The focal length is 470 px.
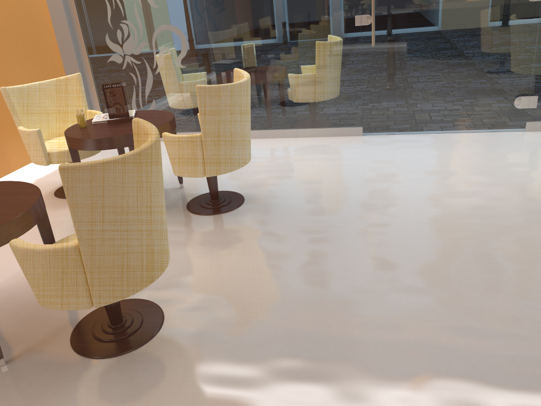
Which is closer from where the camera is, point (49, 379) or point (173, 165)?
point (49, 379)

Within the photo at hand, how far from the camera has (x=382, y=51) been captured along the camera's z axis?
4802 mm

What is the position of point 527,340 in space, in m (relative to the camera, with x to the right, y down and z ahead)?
(1.15, 0.61, 2.09)

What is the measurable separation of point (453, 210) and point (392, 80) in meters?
2.06

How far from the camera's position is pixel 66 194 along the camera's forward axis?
1.75 metres

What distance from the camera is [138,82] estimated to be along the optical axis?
5.54 meters

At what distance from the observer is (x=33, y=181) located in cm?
480

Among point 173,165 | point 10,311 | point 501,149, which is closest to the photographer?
point 10,311

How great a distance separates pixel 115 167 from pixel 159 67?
154 inches

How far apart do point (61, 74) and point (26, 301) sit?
143 inches

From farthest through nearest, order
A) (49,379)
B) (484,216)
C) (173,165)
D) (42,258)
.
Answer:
(173,165) > (484,216) > (49,379) > (42,258)

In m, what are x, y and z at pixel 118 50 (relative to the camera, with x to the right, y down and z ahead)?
(-1.77, -1.77, 5.43)

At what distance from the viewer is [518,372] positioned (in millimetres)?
1931

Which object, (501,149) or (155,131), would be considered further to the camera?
(501,149)

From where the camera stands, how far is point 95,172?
5.78ft

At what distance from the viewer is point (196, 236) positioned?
3330 millimetres

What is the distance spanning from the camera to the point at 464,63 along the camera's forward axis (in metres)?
4.68

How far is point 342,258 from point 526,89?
312cm

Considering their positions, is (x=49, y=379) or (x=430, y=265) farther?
(x=430, y=265)

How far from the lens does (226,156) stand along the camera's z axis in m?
3.38

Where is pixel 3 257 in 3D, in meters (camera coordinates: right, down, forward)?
(-1.89, 0.38, 3.31)

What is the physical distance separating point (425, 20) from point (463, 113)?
103cm

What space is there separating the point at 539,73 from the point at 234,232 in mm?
3464
